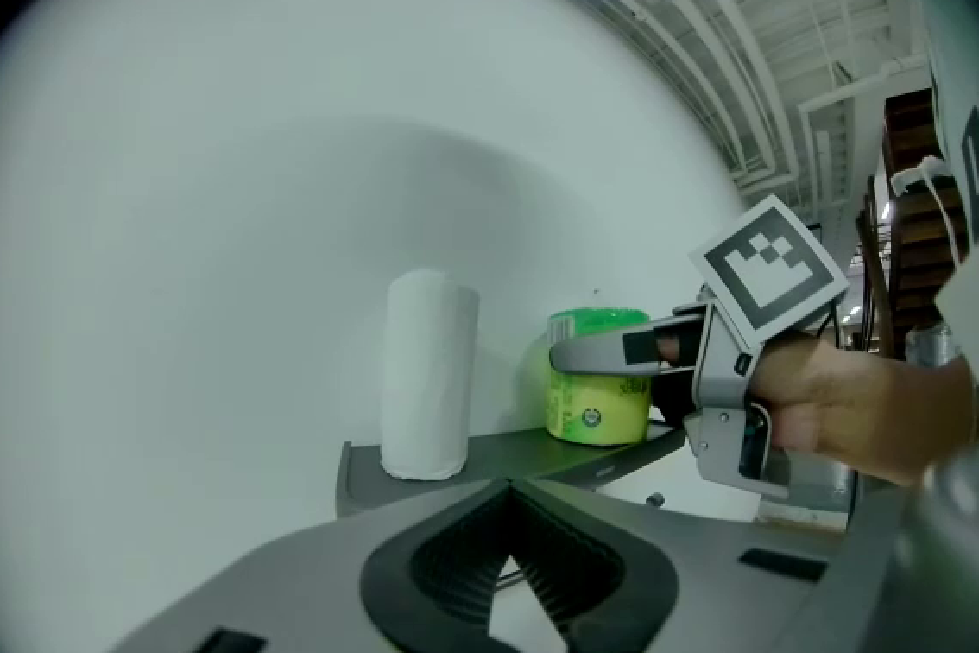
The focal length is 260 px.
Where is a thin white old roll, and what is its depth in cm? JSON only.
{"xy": [430, 313], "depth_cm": 12.4}
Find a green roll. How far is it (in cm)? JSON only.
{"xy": [603, 412], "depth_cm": 18.0}
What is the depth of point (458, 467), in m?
0.131
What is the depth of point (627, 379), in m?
0.178
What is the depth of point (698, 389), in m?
0.123
